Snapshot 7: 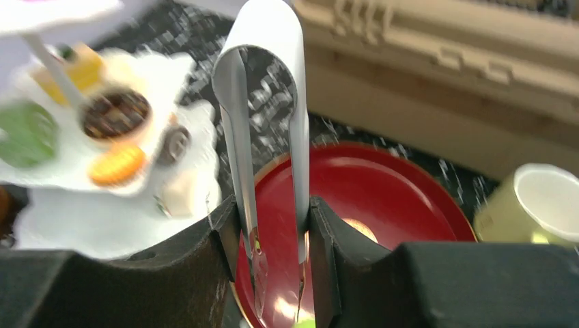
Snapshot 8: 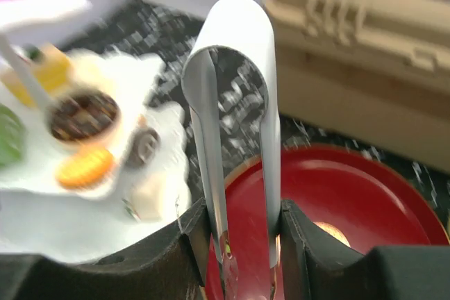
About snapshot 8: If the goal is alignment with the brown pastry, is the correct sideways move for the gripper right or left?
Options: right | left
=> left
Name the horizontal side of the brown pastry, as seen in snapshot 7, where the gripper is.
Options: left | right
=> right
